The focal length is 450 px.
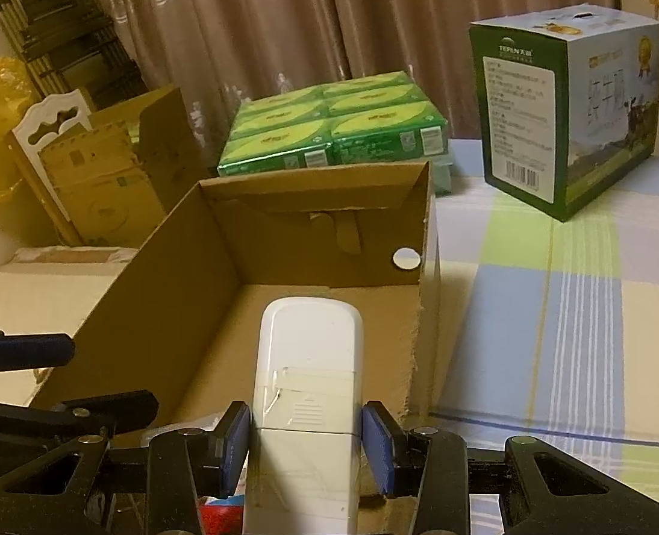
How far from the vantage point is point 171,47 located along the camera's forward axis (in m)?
1.567

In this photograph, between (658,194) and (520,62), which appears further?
(658,194)

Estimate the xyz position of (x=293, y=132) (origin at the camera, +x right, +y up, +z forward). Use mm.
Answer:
(-43, 165, 530)

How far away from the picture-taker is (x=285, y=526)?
12.0 centimetres

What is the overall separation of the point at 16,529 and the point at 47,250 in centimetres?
156.4

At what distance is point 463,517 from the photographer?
61mm

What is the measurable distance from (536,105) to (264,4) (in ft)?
4.197

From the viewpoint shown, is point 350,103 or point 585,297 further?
point 350,103

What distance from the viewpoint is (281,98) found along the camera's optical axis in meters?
0.650

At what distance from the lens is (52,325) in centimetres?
99.2

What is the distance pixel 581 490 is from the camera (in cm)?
6.7

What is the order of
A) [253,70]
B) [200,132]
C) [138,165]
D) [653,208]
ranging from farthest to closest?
[200,132]
[253,70]
[138,165]
[653,208]

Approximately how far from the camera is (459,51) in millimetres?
1289

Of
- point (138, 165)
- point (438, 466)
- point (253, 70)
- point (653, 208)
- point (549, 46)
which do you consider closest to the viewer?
point (438, 466)

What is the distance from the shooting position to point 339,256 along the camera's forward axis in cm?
41.5

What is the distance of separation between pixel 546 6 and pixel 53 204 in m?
1.608

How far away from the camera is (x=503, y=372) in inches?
12.88

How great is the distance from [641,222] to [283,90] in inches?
54.69

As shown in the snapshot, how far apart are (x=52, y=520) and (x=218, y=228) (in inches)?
15.42

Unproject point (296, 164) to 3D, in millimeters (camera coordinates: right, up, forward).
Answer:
(-36, 115, 497)

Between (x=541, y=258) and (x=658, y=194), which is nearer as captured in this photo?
(x=541, y=258)

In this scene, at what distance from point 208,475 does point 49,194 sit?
141.4 centimetres

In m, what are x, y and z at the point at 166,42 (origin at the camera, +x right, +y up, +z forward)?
(-0.632, 0.910, 1.556)
